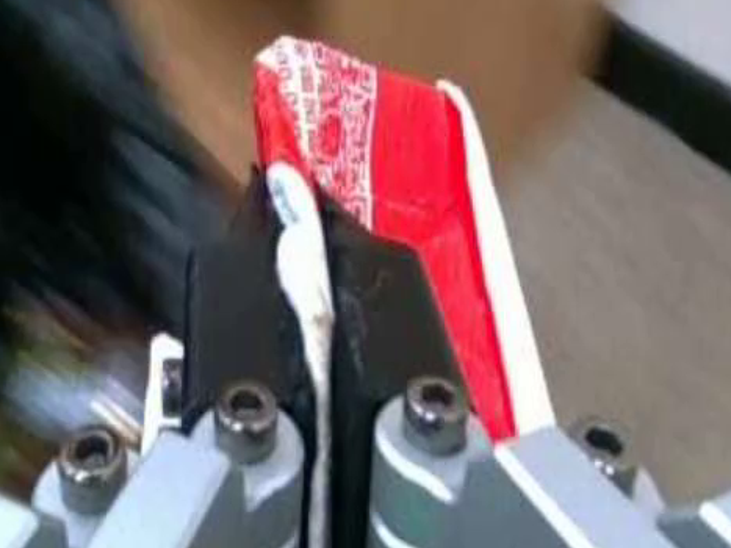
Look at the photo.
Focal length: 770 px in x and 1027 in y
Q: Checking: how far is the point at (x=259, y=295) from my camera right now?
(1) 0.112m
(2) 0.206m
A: (1) 0.112m
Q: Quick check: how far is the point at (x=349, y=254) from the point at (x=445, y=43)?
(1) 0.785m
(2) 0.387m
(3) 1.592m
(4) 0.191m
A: (2) 0.387m
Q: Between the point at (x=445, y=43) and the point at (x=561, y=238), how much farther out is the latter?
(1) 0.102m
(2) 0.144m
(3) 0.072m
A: (2) 0.144m
